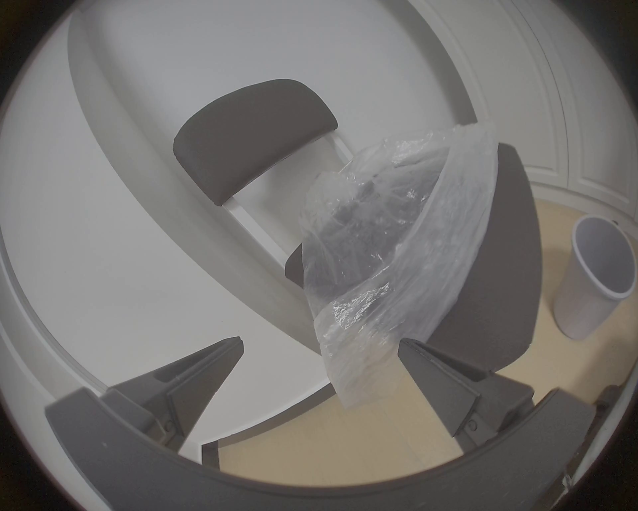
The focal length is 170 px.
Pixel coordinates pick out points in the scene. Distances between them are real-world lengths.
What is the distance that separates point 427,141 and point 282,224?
44.8 centimetres

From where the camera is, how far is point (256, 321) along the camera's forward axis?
303 millimetres

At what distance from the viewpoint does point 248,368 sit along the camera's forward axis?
1.092ft

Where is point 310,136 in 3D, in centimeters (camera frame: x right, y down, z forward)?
(-1.9, -27.7, 35.2)

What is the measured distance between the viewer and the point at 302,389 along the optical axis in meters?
0.424

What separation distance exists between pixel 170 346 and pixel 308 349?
0.303 m

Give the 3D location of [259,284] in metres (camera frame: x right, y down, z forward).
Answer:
(-0.149, 0.074, 0.415)

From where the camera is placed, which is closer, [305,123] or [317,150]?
[305,123]

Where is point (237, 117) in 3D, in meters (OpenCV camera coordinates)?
(-0.166, -0.279, 0.269)

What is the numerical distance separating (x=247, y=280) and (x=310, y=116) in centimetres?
41.8

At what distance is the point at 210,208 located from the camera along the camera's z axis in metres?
0.445

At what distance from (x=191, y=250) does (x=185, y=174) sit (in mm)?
323

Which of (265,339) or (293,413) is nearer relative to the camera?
(265,339)

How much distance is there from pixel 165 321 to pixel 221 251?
7.22 inches

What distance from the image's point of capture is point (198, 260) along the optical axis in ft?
0.804

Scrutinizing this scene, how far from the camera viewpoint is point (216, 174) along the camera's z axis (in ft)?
0.876

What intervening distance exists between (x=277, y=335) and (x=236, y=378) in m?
0.172

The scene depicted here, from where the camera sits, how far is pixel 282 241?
56.1 cm

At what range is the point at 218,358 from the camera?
6.6cm

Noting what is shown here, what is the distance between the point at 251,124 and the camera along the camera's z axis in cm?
28.3

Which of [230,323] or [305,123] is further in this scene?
[305,123]

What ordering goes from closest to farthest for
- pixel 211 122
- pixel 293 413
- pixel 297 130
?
pixel 211 122 → pixel 297 130 → pixel 293 413

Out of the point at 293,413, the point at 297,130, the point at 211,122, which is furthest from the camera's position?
the point at 293,413
